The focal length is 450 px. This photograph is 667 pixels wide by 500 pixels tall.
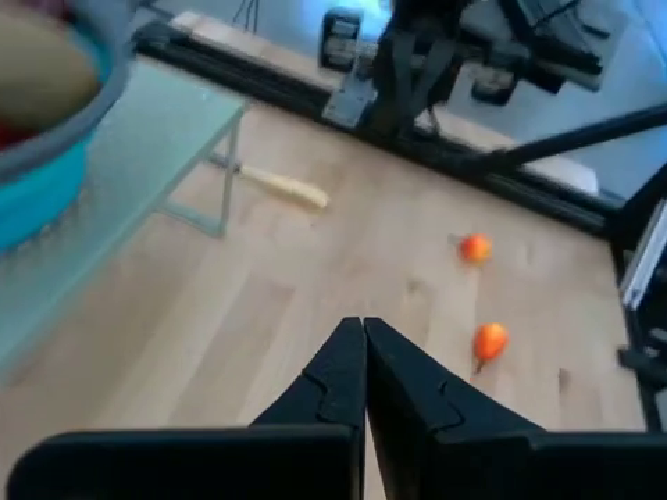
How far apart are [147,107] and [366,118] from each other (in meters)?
0.39

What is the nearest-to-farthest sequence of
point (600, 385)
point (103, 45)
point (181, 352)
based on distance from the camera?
1. point (103, 45)
2. point (181, 352)
3. point (600, 385)

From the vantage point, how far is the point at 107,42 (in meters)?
0.23

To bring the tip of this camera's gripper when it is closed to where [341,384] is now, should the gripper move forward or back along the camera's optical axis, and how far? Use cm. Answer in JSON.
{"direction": "back", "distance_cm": 3.9}

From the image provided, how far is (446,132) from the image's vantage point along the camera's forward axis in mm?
711

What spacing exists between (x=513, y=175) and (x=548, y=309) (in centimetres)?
22.5

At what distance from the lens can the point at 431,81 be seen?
386 millimetres

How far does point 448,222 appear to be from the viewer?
1.915 ft

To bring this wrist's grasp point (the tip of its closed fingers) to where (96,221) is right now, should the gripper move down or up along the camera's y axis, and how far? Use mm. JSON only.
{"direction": "up", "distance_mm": 36}

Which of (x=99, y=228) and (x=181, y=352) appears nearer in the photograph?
(x=99, y=228)

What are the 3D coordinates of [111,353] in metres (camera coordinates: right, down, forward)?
(-0.181, 0.084, 0.357)

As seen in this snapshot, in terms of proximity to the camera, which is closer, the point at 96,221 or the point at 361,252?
the point at 96,221

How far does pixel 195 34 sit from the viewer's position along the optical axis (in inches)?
27.02

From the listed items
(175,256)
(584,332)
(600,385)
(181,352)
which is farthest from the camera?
(584,332)

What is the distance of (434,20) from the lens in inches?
15.98

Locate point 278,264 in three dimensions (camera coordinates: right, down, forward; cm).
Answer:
(-5.7, 1.5, 46.4)

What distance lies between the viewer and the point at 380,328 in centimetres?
9.9

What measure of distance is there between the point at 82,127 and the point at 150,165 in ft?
0.36

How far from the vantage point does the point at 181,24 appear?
727mm

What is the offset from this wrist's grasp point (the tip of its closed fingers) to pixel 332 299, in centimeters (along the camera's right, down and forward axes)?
(-0.7, 3.0, 34.5)

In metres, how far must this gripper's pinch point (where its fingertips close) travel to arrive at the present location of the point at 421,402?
0.04

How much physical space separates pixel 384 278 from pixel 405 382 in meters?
0.42

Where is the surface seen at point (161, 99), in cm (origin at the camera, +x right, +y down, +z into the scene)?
(-13.2, -11.6, 34.1)

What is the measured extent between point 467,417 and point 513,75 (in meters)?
0.42

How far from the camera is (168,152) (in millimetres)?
304

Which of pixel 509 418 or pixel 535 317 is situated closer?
pixel 509 418

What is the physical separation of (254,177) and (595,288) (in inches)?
17.67
